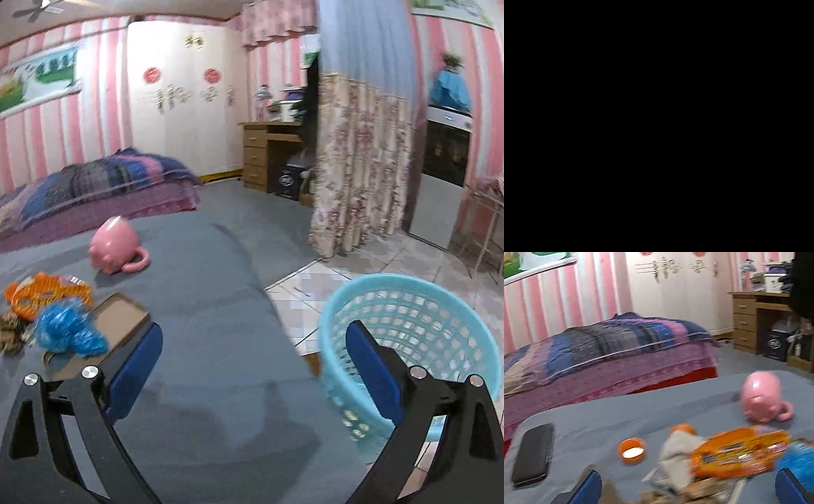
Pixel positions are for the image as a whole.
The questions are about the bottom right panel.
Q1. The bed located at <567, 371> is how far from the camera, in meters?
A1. 1.06 meters from the camera.

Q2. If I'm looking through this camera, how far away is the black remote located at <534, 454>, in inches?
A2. Maybe 13 inches.

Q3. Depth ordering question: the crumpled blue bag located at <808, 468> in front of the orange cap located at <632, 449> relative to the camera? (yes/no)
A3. Yes.

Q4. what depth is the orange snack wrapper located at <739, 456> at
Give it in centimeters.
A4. Its depth is about 25 centimeters.

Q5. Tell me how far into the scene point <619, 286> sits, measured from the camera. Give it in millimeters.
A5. Close to 2855 millimeters.

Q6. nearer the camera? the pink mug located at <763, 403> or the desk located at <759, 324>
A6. It's the pink mug.

